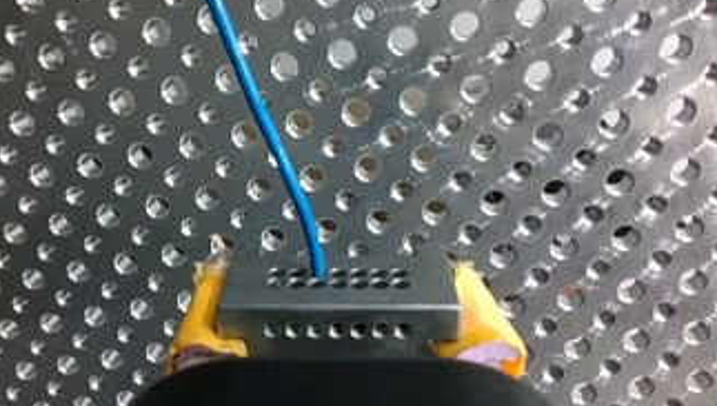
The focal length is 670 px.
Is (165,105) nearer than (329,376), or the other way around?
(329,376)

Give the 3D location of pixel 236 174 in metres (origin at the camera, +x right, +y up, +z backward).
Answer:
(-0.044, 0.010, -0.237)

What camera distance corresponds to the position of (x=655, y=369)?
0.813 feet

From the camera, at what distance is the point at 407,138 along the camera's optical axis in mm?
227

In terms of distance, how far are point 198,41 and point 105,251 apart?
9.1 cm

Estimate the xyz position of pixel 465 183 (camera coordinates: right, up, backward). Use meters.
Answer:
(0.037, 0.007, -0.232)

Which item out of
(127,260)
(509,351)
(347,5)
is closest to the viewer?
(509,351)

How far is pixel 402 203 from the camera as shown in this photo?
9.24 inches

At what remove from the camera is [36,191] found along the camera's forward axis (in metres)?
0.247

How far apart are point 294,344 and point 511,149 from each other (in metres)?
0.134

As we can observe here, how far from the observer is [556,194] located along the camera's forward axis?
0.756ft

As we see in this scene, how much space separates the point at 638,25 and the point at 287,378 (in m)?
0.175

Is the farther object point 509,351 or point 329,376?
point 509,351

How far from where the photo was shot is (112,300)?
26.1 cm

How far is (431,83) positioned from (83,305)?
162 millimetres

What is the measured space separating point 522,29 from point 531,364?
12.2 cm

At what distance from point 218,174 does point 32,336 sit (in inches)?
4.37

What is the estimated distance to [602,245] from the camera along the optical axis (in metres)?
0.233

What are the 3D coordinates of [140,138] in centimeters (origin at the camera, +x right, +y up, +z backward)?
(-7.8, 2.3, -23.6)

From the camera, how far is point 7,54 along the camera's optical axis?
23.0 cm

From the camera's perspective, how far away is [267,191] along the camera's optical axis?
0.239 metres

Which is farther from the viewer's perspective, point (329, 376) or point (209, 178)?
point (209, 178)

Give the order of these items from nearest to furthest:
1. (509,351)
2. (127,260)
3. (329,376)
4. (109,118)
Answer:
(329,376) < (509,351) < (109,118) < (127,260)
